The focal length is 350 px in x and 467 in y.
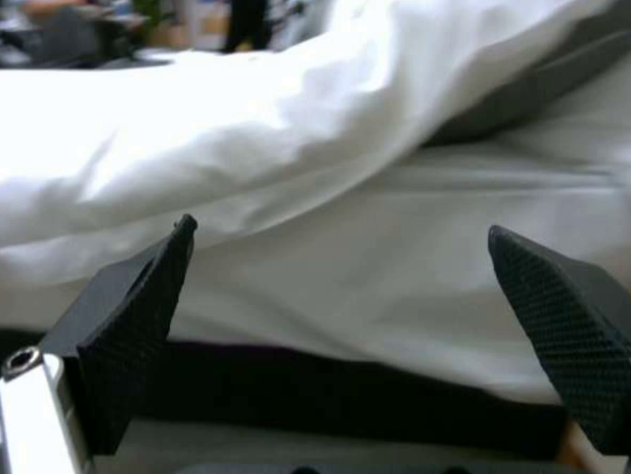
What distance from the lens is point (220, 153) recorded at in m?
0.336

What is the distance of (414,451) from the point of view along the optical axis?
1.651 feet

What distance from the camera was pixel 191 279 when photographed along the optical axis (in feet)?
1.323

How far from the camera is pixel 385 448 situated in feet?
1.665

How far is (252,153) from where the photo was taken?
1.104ft
